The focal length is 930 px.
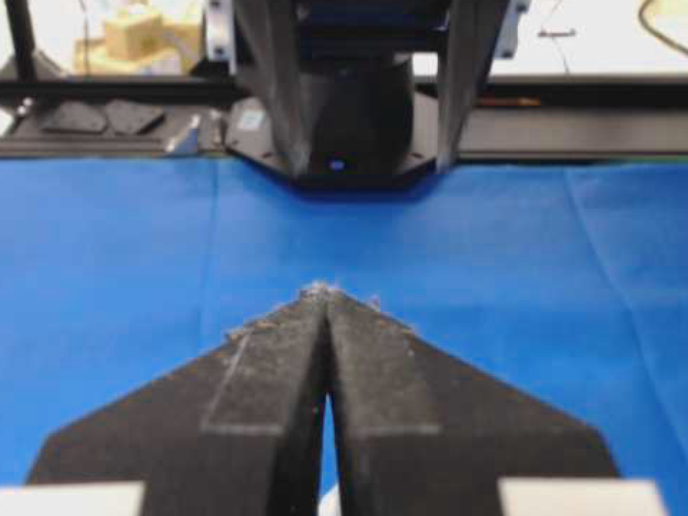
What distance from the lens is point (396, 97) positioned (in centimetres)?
74.0

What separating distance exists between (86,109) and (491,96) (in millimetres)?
387

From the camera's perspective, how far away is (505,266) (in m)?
0.643

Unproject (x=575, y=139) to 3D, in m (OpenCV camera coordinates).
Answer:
(0.205, -0.105, 0.827)

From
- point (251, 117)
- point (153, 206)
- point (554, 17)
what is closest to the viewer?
point (153, 206)

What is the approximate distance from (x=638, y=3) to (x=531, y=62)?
28.0cm

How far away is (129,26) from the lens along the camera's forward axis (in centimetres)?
200.8

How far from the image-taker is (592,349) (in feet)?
1.854

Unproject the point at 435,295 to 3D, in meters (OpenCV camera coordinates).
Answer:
(0.060, 0.025, 0.613)

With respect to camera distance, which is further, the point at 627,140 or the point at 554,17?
the point at 554,17

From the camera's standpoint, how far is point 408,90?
0.753m

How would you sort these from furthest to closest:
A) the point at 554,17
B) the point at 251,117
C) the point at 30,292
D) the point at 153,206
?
the point at 554,17
the point at 251,117
the point at 153,206
the point at 30,292

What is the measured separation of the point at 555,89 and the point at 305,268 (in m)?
0.390

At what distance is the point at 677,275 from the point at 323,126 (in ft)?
0.939

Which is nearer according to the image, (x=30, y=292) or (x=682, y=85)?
(x=30, y=292)

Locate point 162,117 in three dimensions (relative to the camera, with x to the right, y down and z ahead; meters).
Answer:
(-0.168, -0.130, 0.864)

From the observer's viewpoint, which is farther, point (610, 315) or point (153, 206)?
point (153, 206)

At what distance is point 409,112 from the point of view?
767 millimetres

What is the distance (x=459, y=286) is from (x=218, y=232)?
18.3 centimetres

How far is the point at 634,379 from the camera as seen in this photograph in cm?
54.2

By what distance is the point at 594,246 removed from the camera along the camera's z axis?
2.184ft

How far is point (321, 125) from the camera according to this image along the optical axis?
73.5 centimetres

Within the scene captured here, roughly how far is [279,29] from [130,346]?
0.966 feet
